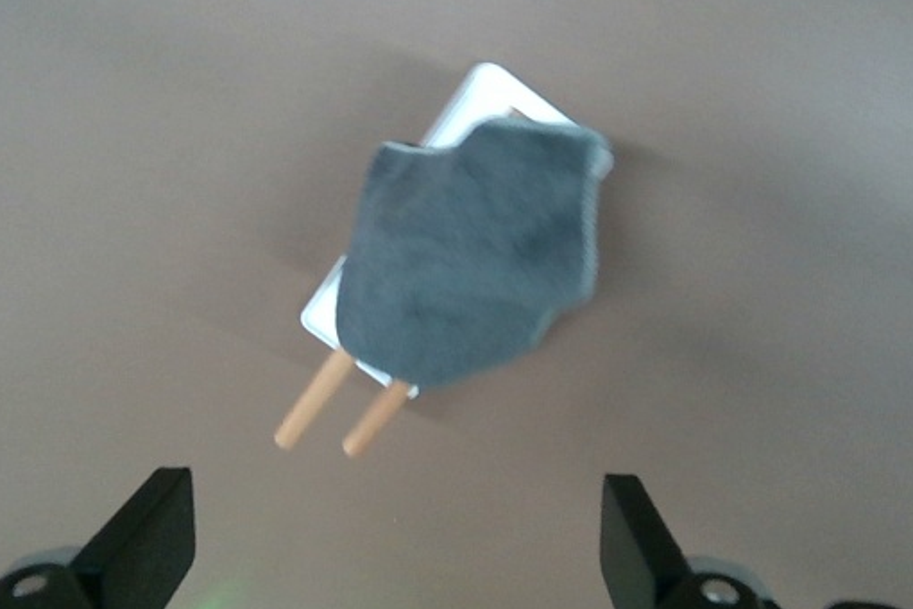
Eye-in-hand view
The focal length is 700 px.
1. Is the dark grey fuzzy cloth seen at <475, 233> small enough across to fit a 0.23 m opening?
Yes.
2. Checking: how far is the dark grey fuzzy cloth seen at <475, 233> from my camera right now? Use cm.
35.0 cm.
